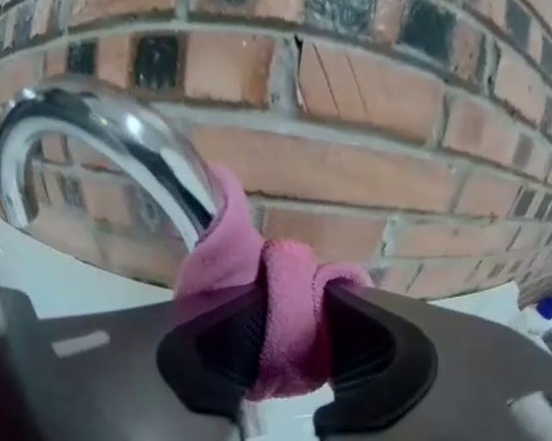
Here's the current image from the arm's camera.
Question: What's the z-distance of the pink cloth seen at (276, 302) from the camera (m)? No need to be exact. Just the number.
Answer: 0.09

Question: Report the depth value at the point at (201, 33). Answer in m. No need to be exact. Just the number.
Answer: 0.09

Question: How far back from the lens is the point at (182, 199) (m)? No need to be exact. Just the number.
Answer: 0.07

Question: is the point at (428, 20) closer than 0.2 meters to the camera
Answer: Yep

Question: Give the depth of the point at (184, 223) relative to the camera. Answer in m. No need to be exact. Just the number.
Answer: 0.08

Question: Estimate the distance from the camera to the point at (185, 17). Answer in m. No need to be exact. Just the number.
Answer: 0.08

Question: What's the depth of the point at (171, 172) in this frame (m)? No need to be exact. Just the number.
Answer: 0.07

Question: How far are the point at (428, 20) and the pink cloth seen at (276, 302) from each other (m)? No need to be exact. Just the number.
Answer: 0.20

